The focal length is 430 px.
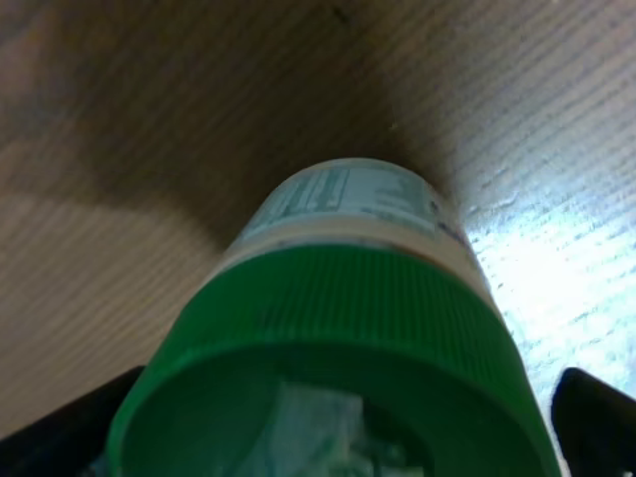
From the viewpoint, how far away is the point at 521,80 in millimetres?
110

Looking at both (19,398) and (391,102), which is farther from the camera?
(19,398)

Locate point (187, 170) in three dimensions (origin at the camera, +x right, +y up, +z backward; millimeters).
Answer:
(-39, 21, -133)

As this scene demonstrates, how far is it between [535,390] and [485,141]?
9.6cm

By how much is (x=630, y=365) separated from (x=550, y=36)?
0.114 metres

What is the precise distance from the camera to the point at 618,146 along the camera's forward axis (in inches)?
4.47

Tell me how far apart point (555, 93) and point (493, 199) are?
0.108 ft

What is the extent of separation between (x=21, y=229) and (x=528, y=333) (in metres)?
0.173

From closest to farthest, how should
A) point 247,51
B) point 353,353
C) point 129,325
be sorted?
point 353,353 → point 247,51 → point 129,325

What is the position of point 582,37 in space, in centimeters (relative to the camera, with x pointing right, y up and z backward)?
(6.8, 5.1, -10.4)

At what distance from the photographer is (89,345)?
0.167m

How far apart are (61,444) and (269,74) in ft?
0.311

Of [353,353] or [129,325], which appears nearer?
[353,353]

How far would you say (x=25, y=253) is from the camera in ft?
0.502

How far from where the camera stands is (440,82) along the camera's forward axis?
0.372 feet

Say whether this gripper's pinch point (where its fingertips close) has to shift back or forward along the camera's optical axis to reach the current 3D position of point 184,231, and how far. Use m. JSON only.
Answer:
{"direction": "forward", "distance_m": 0.047}

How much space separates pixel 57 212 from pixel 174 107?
2.16 inches

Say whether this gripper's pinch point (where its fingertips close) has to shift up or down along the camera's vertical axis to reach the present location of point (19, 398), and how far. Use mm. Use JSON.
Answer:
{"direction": "down", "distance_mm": 31}

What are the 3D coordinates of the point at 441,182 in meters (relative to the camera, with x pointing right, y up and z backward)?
(0.037, 0.017, -0.124)

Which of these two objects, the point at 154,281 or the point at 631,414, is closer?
the point at 631,414

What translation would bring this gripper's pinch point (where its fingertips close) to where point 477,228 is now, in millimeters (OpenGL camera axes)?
(42, 37, -34)

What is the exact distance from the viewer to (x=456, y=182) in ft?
0.406

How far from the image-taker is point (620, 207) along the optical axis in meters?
0.120

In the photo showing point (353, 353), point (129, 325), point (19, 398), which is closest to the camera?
point (353, 353)

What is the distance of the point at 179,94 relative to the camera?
0.407ft

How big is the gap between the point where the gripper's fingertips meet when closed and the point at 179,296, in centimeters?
8.0

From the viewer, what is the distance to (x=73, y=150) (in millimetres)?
135
